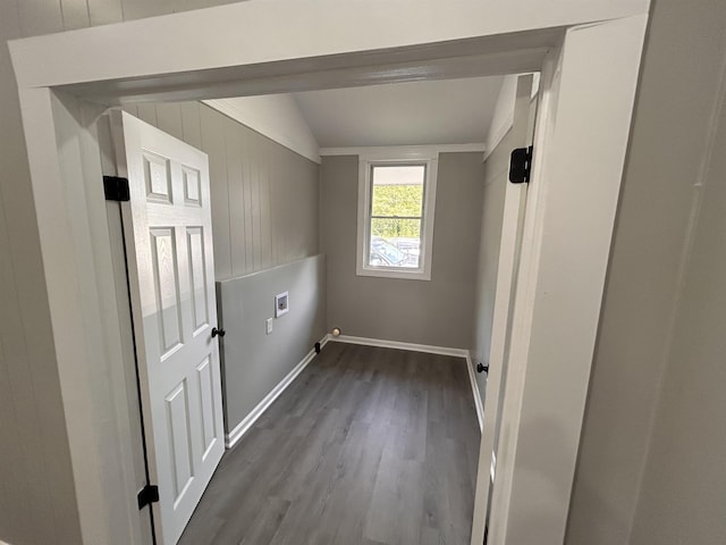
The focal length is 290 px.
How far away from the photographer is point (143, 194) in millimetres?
1137

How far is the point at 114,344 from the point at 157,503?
0.78 meters

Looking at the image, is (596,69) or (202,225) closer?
(596,69)

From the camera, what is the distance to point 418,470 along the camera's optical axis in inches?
75.3

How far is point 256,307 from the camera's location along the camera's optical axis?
7.57ft

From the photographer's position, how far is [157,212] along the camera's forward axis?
1.23m

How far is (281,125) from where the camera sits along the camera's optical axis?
265 centimetres

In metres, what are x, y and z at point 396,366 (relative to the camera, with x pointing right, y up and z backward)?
(0.38, -1.06, -3.30)

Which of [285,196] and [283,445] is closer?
[283,445]

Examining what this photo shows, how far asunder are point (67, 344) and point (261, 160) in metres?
1.86

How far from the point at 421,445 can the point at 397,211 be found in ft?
8.25

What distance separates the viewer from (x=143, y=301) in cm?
115

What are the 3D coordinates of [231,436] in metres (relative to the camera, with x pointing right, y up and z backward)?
(-0.94, -1.17, -2.09)

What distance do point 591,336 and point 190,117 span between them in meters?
2.10

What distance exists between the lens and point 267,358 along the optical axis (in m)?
2.49

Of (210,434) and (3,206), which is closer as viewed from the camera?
(3,206)

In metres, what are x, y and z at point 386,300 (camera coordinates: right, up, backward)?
(0.30, -0.35, -3.71)

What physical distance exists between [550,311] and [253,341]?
2.14 m

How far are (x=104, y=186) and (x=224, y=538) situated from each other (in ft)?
5.62

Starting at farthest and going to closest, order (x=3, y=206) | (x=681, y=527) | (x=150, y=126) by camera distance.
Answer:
(x=150, y=126), (x=3, y=206), (x=681, y=527)

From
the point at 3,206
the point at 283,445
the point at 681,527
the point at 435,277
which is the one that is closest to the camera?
the point at 681,527

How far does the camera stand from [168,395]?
4.39ft

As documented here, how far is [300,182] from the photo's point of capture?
123 inches
